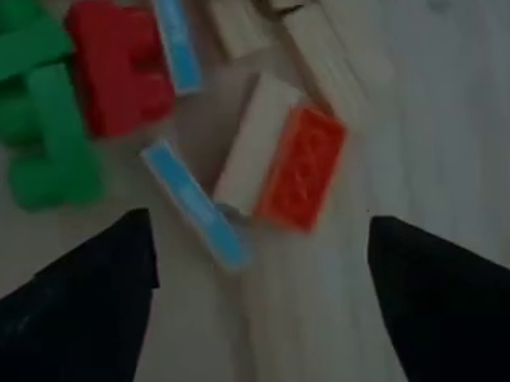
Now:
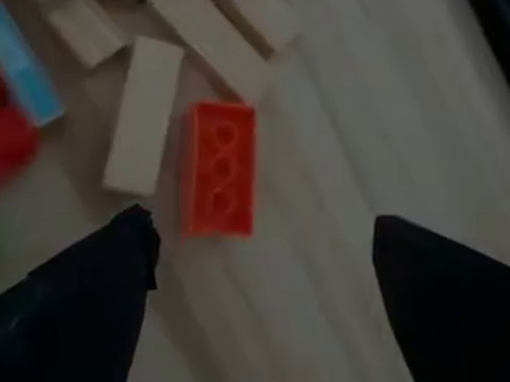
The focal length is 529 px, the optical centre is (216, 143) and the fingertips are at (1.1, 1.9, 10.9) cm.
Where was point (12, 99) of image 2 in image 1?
[164, 65]
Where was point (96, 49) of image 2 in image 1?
[241, 44]
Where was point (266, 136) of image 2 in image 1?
[348, 156]
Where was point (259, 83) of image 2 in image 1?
[355, 111]
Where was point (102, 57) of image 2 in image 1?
[244, 52]
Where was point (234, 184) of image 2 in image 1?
[310, 187]
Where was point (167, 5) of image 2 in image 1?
[298, 26]
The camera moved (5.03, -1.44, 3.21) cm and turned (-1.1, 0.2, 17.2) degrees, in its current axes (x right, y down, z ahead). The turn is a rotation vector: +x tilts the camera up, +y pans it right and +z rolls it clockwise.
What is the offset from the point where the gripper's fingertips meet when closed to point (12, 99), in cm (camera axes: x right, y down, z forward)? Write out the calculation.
In image 1: (164, 65)
Lens distortion: small
Without the rotation = (164, 65) rotated by (1.1, -0.2, -17.2) degrees = (140, 74)
Disparity in x = 140 - 12 = 128 px
Pixels from centre = 140 - 216 = -76 px
Depth = (focal length * move right - pixels from centre * move ahead) / disparity = (529 * 5.03 - (-76) * 3.21) / 128 = (2660.87 - (-243.96)) / 128 = 2904.83 / 128 = 22.7 cm
Right of the camera = (x - centre x) * depth / focal length = (12 - 216) * 22.7 / 529 = -8.8 cm
Down from the camera = (y - centre y) * depth / focal length = (99 - 143) * 22.7 / 529 = -1.9 cm
Offset = (right, down, depth) - fingertips = (-8.8, -1.9, 22.7) - (1.1, 1.9, 10.9) = (-9.9, -3.8, 11.8) cm
Would the fingertips close on that exact spot? no
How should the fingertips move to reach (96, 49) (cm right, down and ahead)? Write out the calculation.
In image 1: (241, 44)
Lens distortion: small
Without the rotation = (241, 44) rotated by (1.1, -0.2, -17.2) degrees = (207, 31)
Disparity in x = 207 - 96 = 111 px
Pixels from centre = 207 - 216 = -9 px
Depth = (focal length * move right - pixels from centre * move ahead) / disparity = (529 * 5.03 - (-9) * 3.21) / 111 = (2660.87 - (-28.89)) / 111 = 2689.76 / 111 = 24.2 cm
Right of the camera = (x - centre x) * depth / focal length = (96 - 216) * 24.2 / 529 = -5.5 cm
Down from the camera = (y - centre y) * depth / focal length = (49 - 143) * 24.2 / 529 = -4.3 cm
Offset = (right, down, depth) - fingertips = (-5.5, -4.3, 24.2) - (1.1, 1.9, 10.9) = (-6.6, -6.2, 13.3) cm
Would the fingertips close on that exact spot? no
